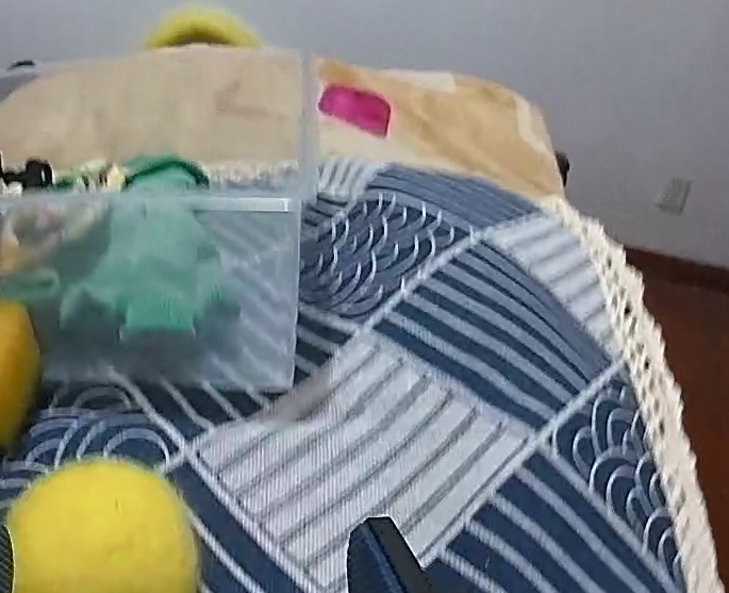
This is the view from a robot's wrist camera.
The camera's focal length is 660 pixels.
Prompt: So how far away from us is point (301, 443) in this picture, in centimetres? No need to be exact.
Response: 19

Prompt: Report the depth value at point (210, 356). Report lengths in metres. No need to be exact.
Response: 0.20

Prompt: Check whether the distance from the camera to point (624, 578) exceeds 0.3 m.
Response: No

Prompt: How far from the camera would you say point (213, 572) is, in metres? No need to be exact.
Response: 0.15

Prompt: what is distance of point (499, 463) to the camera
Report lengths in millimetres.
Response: 179

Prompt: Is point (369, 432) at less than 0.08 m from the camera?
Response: No

